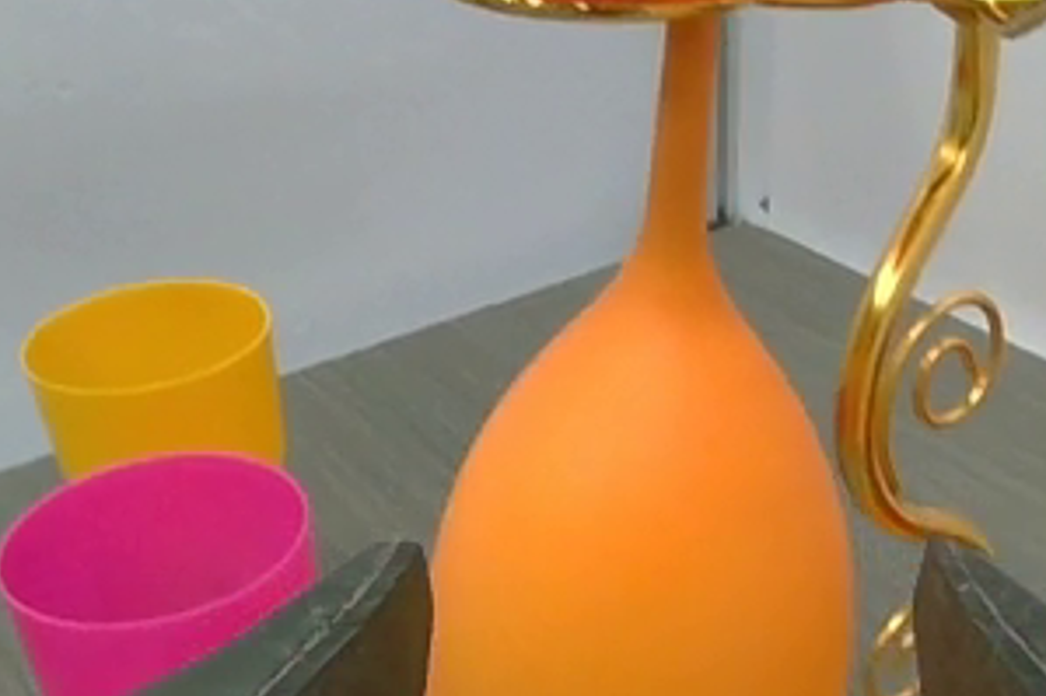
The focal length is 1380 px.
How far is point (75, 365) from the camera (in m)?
0.499
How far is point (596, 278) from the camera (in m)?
0.904
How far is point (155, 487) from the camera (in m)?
0.411
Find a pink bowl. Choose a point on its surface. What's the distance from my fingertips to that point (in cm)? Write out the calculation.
Where the fingertips would meet: at (667, 576), depth ≈ 14.9 cm
Pink bowl: at (141, 568), depth ≈ 41.3 cm
Ahead = object depth - fingertip depth = 41.3 - 14.9 = 26.4 cm
Right of the fingertips ≈ -16.3 cm
Down from the fingertips ≈ 3.0 cm
Total distance = √(ahead² + right² + down²) = √(26.4² + (-16.3)² + 3.0²) = 31.2 cm
